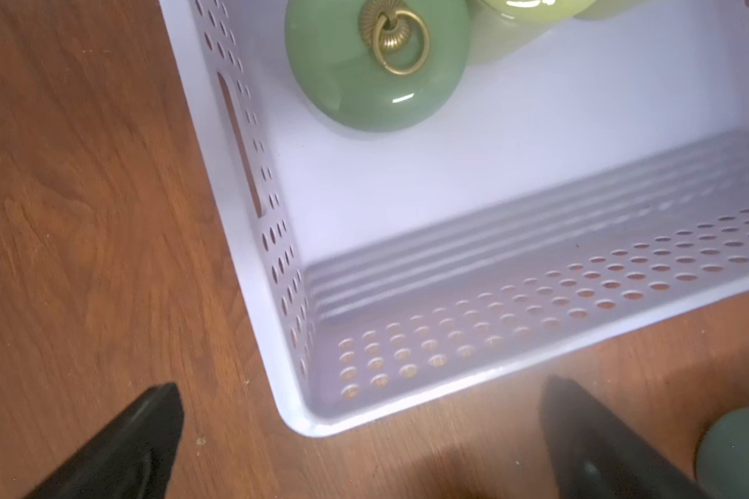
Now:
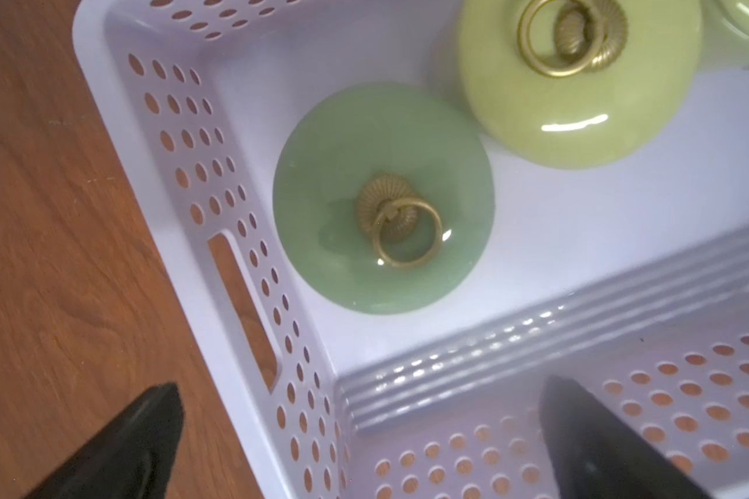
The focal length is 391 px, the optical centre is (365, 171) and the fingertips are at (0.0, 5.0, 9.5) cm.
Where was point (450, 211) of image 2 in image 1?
[435, 36]
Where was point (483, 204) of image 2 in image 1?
[459, 42]
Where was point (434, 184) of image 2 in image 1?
[424, 10]
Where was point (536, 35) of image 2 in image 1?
out of view
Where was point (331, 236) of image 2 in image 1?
[334, 50]
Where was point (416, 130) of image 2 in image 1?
out of view
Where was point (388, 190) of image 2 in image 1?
[387, 5]
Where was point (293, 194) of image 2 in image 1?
[303, 15]
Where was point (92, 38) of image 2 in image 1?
out of view
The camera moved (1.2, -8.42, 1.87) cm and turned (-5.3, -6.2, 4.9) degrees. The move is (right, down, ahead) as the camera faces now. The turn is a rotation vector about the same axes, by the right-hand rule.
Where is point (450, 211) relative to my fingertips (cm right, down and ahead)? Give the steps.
Same point in image 1: (435, 36)
Lens distortion: small
With the camera's turn undone = (435, 36) rotated by (5.3, 6.2, -4.9) degrees = (469, -18)
Disparity in y = -18 − 211 = -229 px
Pixels from centre = -18 − 171 = -189 px
Depth = (focal length × move down − pixels from centre × move ahead) / disparity = (391 × (-8.42) − (-189) × 1.87) / (-229) = (-3292.22 − (-353.43)) / (-229) = -2938.79 / (-229) = 12.8 cm
Right of the camera = (x − centre x) × depth / focal length = (450 − 365) × 12.8 / 391 = 2.8 cm
Down from the camera = (y − centre y) × depth / focal length = (211 − 171) × 12.8 / 391 = 1.3 cm
Offset = (right, down, depth) − fingertips = (2.8, 1.3, 12.8) − (0.0, 5.0, 9.5) = (2.8, -3.7, 3.3) cm
If I closed now, would that point be between the fingertips? no
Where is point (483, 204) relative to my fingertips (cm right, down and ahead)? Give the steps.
Same point in image 1: (459, 42)
Lens distortion: small
With the camera's turn undone = (459, 42) rotated by (5.3, 6.2, -4.9) degrees = (496, -15)
Disparity in y = -15 − 204 = -219 px
Pixels from centre = -15 − 171 = -186 px
Depth = (focal length × move down − pixels from centre × move ahead) / disparity = (391 × (-8.42) − (-186) × 1.87) / (-219) = (-3292.22 − (-347.82)) / (-219) = -2944.4 / (-219) = 13.4 cm
Right of the camera = (x − centre x) × depth / focal length = (483 − 365) × 13.4 / 391 = 4.0 cm
Down from the camera = (y − centre y) × depth / focal length = (204 − 171) × 13.4 / 391 = 1.1 cm
Offset = (right, down, depth) − fingertips = (4.0, 1.1, 13.4) − (0.0, 5.0, 9.5) = (4.0, -3.9, 3.9) cm
If I closed now, would that point be between the fingertips? no
